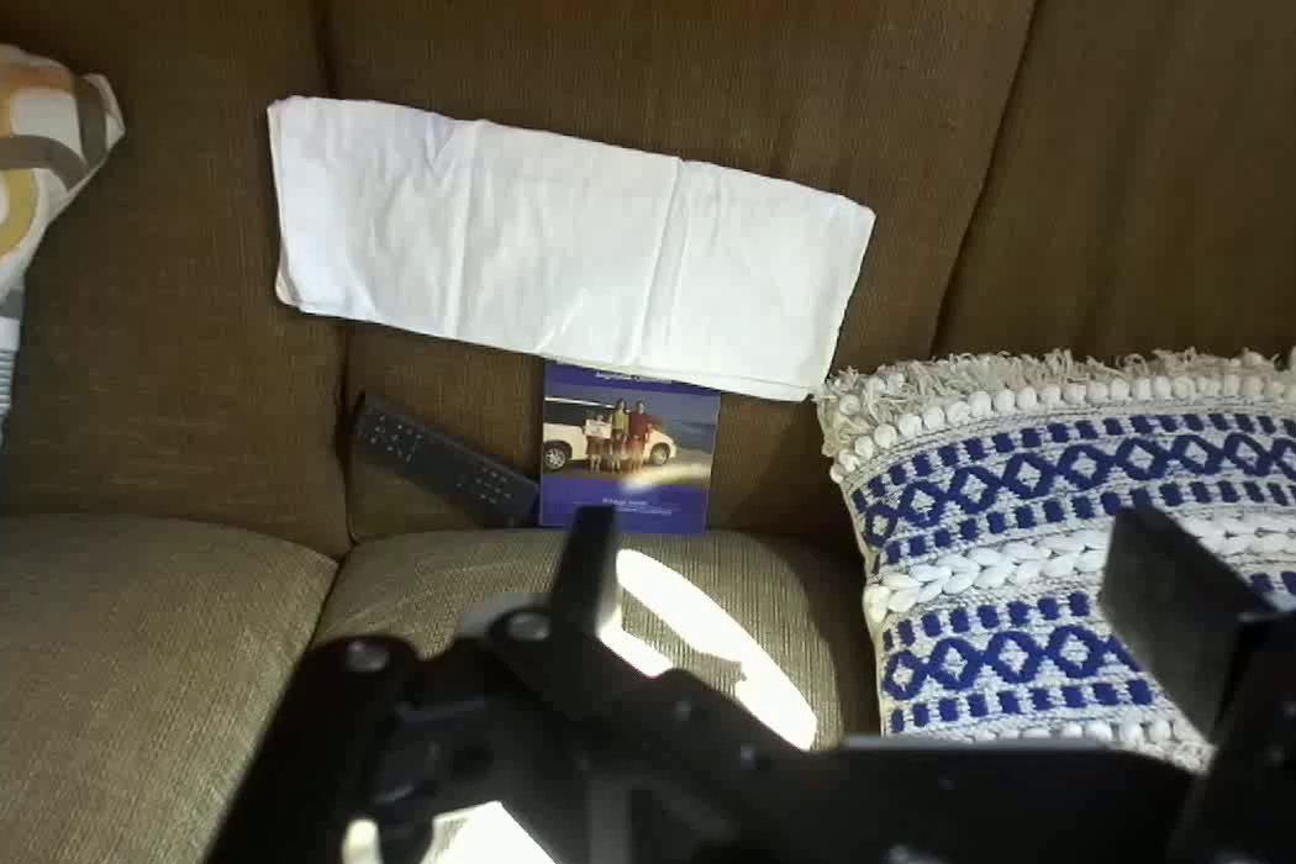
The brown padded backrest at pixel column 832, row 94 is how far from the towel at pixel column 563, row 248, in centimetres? 24.4
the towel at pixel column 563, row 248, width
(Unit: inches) 7.0
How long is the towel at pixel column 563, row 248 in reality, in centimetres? 46.7
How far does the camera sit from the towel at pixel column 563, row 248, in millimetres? 741
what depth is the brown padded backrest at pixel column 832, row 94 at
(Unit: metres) 0.701
